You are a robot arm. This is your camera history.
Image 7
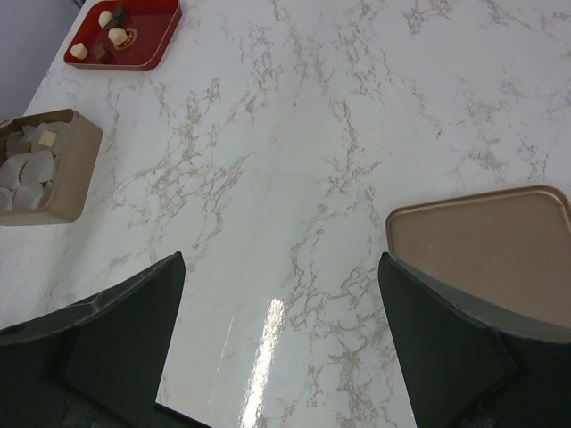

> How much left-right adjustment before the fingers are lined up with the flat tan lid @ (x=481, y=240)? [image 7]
Right 21.9 cm
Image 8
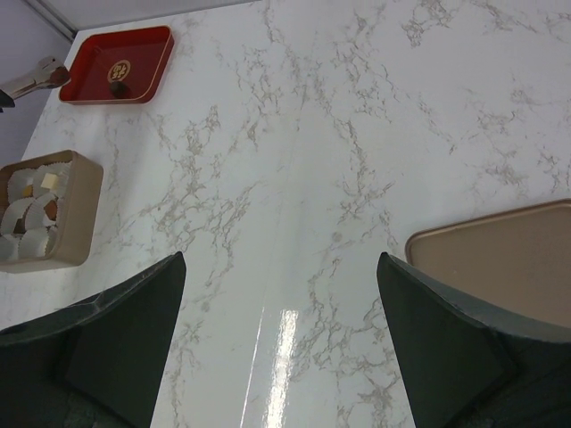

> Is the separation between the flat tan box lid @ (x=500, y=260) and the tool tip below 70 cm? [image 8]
Yes
